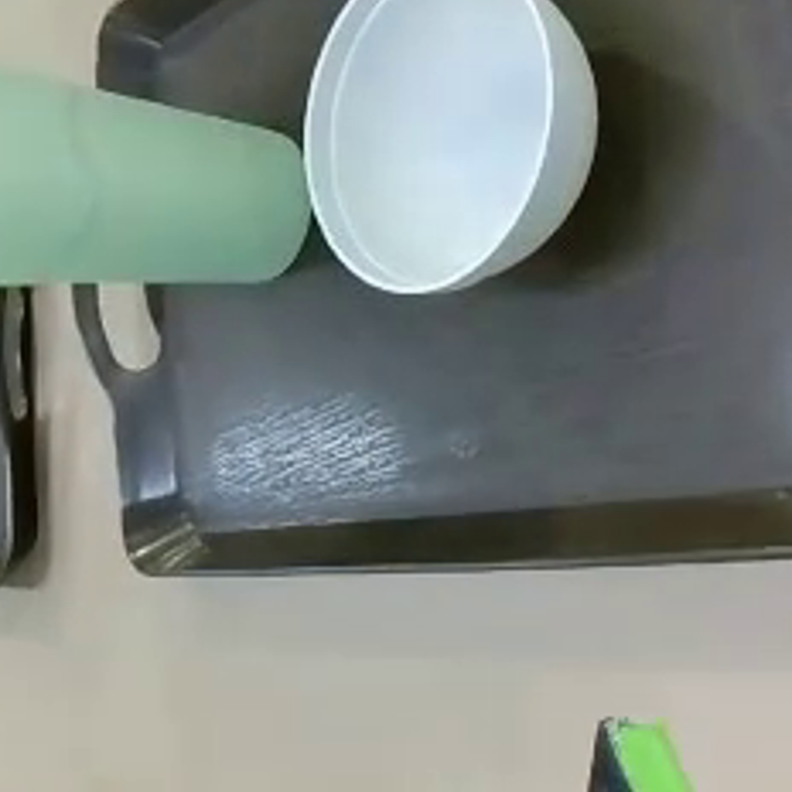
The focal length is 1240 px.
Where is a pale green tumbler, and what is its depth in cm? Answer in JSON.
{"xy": [25, 182], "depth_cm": 43.0}
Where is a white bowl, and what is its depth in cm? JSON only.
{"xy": [448, 134], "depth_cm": 42.7}
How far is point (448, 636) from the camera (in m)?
0.453
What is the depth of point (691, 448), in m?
0.364
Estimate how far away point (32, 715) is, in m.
0.745
